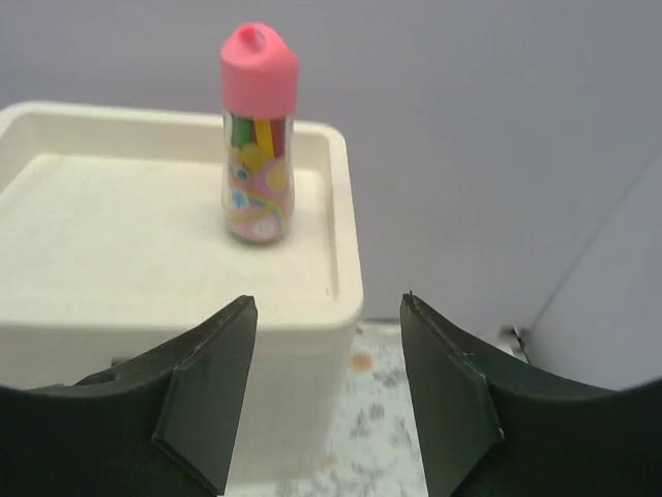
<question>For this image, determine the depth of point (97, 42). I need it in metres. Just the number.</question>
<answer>0.306</answer>
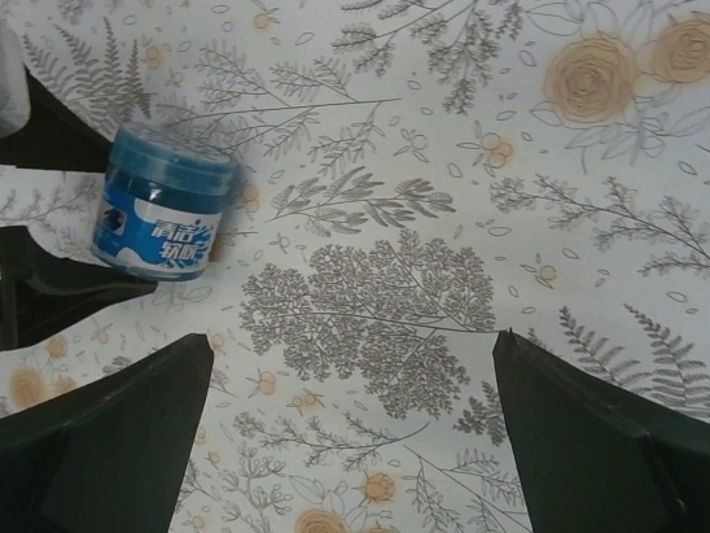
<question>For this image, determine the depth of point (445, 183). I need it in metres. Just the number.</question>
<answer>0.268</answer>
